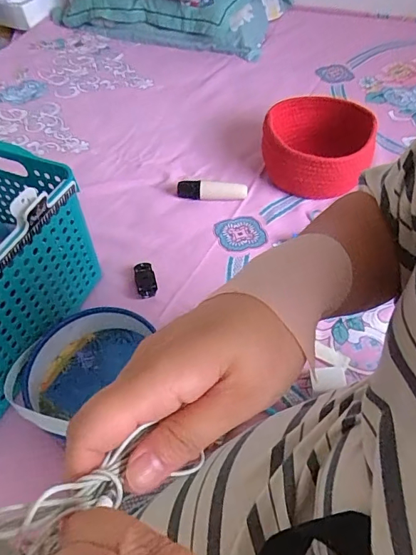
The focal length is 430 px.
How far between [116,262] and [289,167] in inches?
13.67

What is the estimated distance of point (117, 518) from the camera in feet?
0.472

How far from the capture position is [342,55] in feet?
3.644

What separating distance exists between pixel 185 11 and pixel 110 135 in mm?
464

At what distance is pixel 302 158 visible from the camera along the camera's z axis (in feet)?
2.406

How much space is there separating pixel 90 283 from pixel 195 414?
1.773 feet

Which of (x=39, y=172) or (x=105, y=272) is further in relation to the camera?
(x=105, y=272)

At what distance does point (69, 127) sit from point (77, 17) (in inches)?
19.66

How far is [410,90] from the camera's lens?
1002 mm

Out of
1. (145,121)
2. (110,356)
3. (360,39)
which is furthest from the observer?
(360,39)

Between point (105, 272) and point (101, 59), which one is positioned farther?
point (101, 59)

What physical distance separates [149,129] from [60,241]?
48.8 cm

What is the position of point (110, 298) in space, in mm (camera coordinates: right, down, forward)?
(-156, 33, 697)

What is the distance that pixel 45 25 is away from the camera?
1300 mm

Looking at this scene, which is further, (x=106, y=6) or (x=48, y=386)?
(x=106, y=6)

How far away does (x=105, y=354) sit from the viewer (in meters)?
0.628

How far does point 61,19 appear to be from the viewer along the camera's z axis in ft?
4.257

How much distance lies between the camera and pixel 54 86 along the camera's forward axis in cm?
110.3

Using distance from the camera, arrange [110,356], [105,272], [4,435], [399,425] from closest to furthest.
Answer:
[399,425] → [4,435] → [110,356] → [105,272]

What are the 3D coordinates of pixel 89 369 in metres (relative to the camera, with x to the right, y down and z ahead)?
(-0.167, 0.129, 0.615)

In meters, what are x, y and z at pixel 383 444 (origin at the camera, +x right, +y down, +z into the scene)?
(0.122, 0.115, 0.305)

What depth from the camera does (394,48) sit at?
109.1 cm

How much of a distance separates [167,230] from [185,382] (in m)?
0.619
